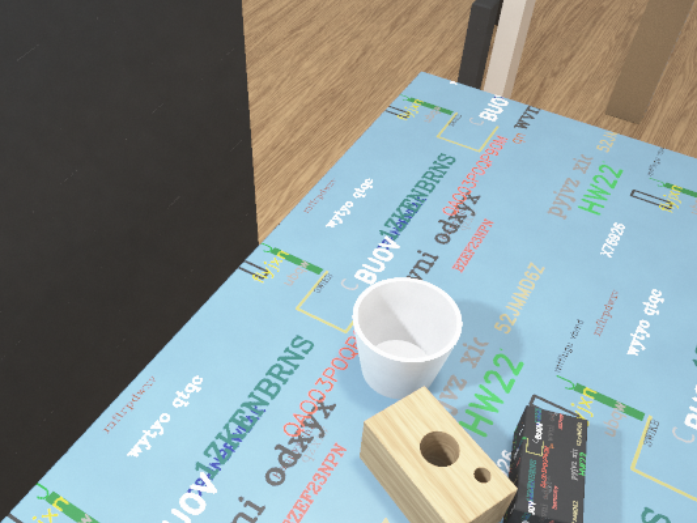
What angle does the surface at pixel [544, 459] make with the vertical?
~90°.
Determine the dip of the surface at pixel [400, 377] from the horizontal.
~80°.
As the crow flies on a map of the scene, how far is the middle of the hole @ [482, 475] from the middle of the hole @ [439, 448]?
~3 cm.
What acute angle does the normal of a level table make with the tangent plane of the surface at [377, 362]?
~9°.
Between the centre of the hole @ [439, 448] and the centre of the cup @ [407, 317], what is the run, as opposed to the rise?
~10 cm.
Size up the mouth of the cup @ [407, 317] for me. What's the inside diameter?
~7 cm.
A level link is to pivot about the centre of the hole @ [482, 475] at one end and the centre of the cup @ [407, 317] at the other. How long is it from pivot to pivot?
~12 cm.
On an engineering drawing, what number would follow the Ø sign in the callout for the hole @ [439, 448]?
~3 cm.
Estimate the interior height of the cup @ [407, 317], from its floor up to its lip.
~6 cm.
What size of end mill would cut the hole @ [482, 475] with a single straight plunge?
~1 cm.
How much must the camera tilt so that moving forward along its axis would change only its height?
~44°.
